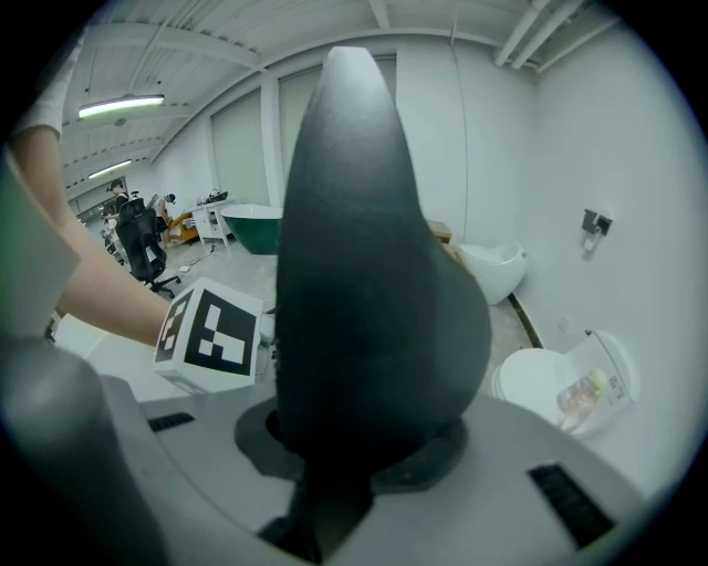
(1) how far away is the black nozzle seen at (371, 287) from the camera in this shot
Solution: ~0.061 m
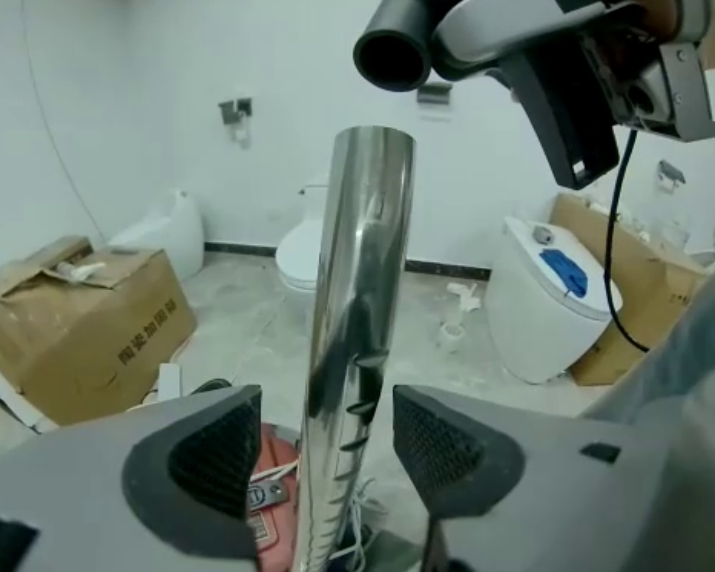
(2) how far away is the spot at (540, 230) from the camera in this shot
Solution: ~0.861 m
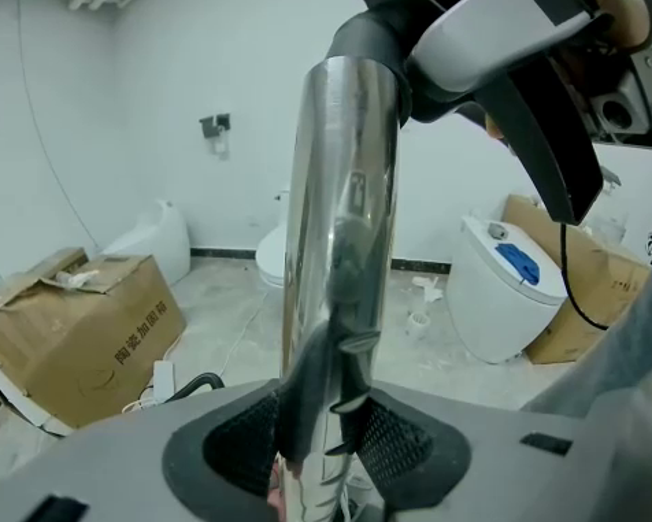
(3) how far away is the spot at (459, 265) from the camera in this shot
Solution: ~1.029 m
